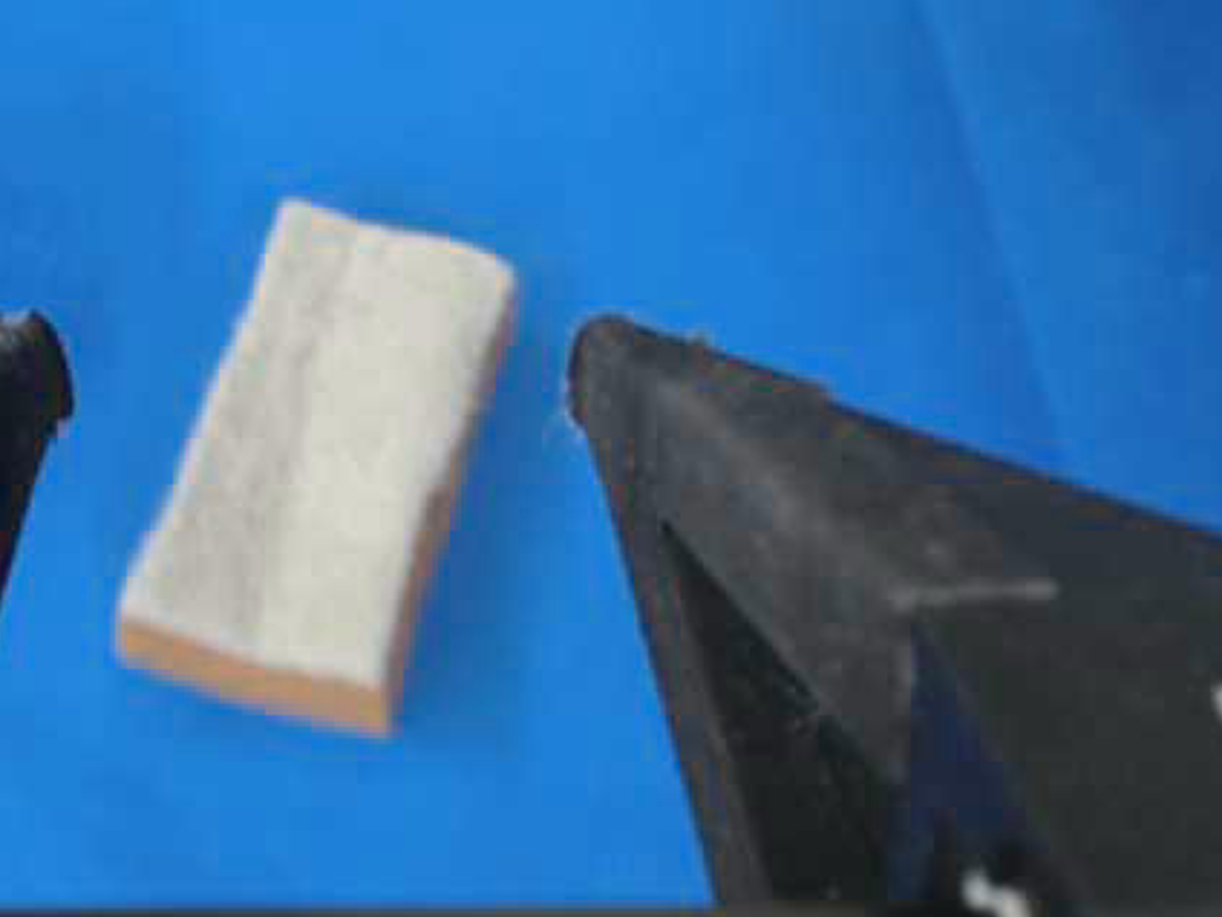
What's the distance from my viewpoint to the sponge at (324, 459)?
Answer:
approx. 39.5cm
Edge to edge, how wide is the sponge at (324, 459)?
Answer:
approx. 5.7cm
